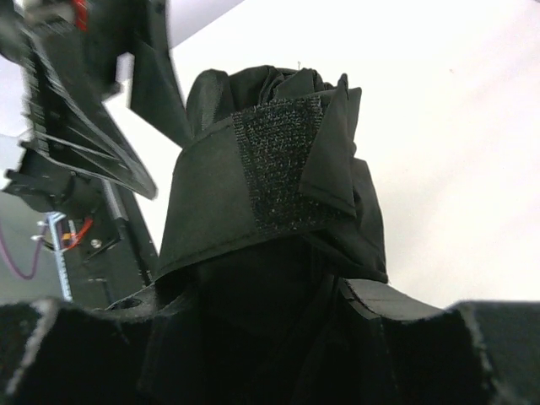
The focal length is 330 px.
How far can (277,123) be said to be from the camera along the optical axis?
0.291 ft

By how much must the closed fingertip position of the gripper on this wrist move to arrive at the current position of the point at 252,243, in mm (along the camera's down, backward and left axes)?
(-7, 67, 4)

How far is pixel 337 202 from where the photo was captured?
88 mm

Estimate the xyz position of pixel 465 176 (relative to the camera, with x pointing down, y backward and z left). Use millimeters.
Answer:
(-36, -424, -248)

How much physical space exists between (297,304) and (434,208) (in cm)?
38.5

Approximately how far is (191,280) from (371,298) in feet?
0.161

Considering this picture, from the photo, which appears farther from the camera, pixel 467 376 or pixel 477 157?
pixel 477 157

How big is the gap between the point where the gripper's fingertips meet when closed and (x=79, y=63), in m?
0.158

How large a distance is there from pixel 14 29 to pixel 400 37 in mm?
538

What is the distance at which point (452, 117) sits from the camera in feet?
1.521

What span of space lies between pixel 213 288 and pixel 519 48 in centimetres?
59.6

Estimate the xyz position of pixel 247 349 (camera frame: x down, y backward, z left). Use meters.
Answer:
(0.039, -0.089, 0.007)

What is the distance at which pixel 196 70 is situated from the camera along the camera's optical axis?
2.186 feet

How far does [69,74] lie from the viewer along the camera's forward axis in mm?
189

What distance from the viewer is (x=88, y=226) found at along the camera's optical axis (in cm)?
56.0

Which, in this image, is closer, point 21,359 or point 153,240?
point 21,359

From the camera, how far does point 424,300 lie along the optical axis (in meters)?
0.377

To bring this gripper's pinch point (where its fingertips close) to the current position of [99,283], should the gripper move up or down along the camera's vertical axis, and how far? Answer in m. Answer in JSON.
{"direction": "down", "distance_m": 0.106}

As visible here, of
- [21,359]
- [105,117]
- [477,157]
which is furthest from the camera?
[477,157]

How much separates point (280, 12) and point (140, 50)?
0.516 metres

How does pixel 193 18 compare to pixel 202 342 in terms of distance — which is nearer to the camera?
pixel 202 342

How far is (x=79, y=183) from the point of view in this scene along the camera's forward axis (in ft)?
1.791

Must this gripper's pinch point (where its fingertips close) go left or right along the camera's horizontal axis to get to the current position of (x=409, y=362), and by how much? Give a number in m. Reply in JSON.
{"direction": "right", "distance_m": 0.020}

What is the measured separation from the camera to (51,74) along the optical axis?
18.4 centimetres

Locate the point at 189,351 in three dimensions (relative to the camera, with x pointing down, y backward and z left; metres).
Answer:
(0.031, -0.070, 0.018)

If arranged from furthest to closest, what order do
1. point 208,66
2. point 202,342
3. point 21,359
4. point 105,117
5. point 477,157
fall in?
point 208,66, point 477,157, point 105,117, point 202,342, point 21,359

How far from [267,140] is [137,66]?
0.717ft
